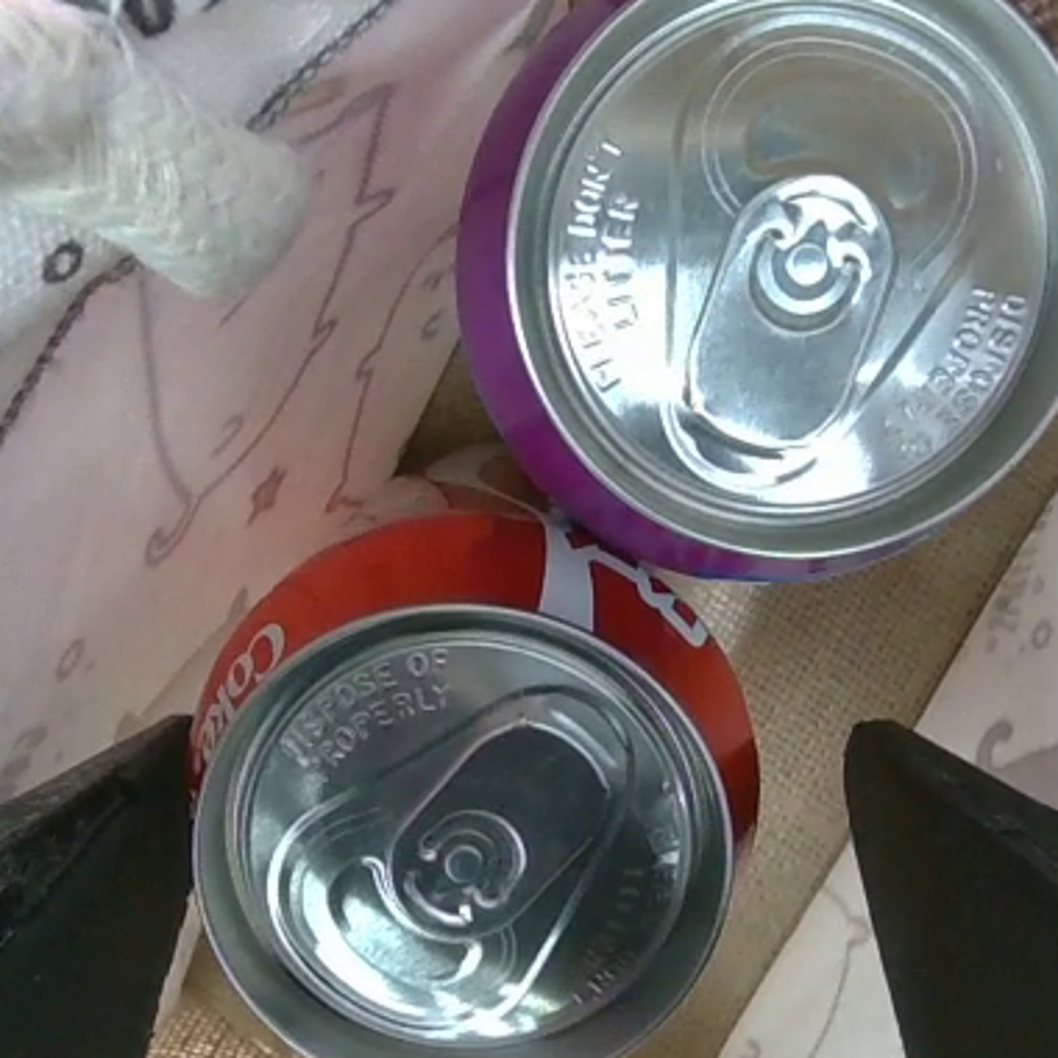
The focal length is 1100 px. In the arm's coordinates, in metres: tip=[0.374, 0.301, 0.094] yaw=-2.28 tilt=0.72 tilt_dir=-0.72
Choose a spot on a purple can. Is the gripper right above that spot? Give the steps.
Purple can: pixel (786, 212)
Going straight down, the gripper lands at: (532, 739)
Error right in the image ~ 0.022 m
Error up in the image ~ 0.061 m
Image right, in the arm's axes = (cos(yaw), sin(yaw)) = (cos(-2.28), sin(-2.28)) = (-0.651, -0.759)
Image up, in the arm's axes = (-sin(yaw), cos(yaw)) = (0.759, -0.651)
Move = error right * image right + error up * image up = 0.022 * (-0.651, -0.759) + 0.061 * (0.759, -0.651) = (0.032, -0.056) m
New position = tip + move = (0.374, 0.301) + (0.032, -0.056) = (0.406, 0.245) m
Length of the move = sqrt(0.032**2 + (-0.056)**2) = 0.064 m
Lined up (within 0.02 m)? 0.064 >= 0.02, so no
